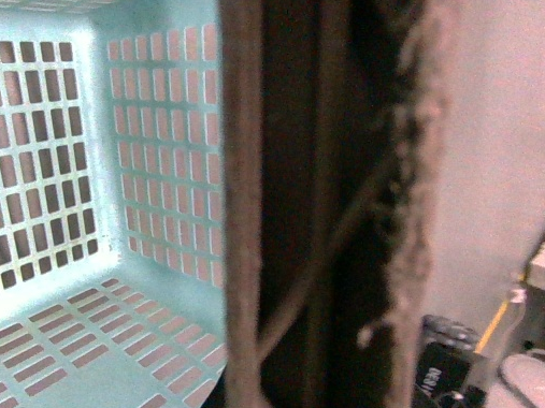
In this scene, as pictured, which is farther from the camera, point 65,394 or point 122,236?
point 122,236

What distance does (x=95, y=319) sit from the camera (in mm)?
306

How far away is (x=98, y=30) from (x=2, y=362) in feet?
0.746

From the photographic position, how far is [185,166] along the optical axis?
29.1 centimetres

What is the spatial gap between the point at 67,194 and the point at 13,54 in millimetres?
101

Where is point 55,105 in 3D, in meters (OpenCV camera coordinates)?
(-0.151, -0.068, 0.290)

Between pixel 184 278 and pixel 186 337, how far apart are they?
4.4cm

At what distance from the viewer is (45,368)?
0.870 feet

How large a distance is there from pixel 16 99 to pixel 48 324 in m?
0.157

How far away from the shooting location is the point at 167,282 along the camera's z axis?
1.082 ft

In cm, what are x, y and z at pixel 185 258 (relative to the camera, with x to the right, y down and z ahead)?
(-6.5, 4.0, 31.6)

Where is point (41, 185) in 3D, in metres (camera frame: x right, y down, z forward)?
(-0.163, -0.013, 0.294)

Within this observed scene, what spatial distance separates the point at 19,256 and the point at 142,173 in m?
0.103

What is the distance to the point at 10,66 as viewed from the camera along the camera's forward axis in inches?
10.37

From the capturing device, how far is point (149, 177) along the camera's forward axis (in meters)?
0.311

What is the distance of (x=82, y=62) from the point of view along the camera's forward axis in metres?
0.295

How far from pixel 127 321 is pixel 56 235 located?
0.083 meters

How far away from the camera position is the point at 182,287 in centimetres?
32.3

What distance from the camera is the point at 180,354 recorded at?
11.26 inches
